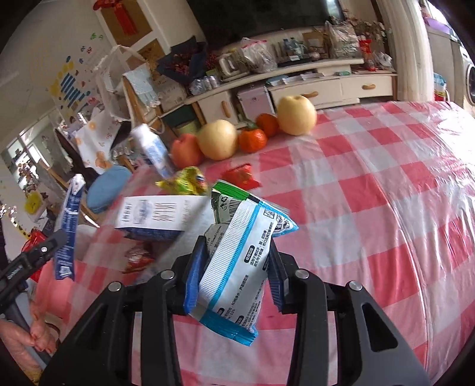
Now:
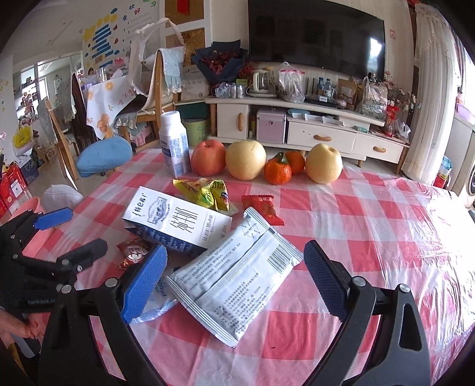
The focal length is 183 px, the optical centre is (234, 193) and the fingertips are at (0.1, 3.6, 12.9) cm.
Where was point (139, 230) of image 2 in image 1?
[131, 234]
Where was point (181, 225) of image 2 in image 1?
[162, 217]
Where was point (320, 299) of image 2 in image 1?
[315, 252]
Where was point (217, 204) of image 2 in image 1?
[196, 189]
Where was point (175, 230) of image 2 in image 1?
[157, 223]
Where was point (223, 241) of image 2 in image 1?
[196, 219]
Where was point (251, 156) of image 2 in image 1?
[218, 134]
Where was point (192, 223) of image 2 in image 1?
[172, 212]
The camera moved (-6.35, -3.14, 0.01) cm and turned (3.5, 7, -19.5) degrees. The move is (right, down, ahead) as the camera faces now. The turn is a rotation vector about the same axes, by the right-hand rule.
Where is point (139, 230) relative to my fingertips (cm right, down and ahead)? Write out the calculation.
Match in image 1: (131, 234)
Lens distortion: too large to triangulate
Depth by eye: about 19.2 cm
Right of the camera: about -11.3 cm
Down from the camera: about 4.4 cm
From the fingertips = (right, down, depth) - fingertips = (-11.3, 4.4, 19.2) - (0.1, 3.6, 12.9) = (-11.4, 0.8, 6.3) cm
Is that point where the fingertips would close? no
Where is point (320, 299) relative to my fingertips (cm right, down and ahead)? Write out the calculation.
Match in image 1: (315, 252)
Lens distortion: too large to triangulate
Depth by eye: about 17.0 cm
Right of the camera: about 10.1 cm
Down from the camera: about 12.3 cm
From the fingertips = (right, down, depth) - fingertips = (10.1, 12.3, 17.0) - (0.1, 3.6, 12.9) = (10.0, 8.7, 4.1) cm
Is that point where the fingertips would close? no
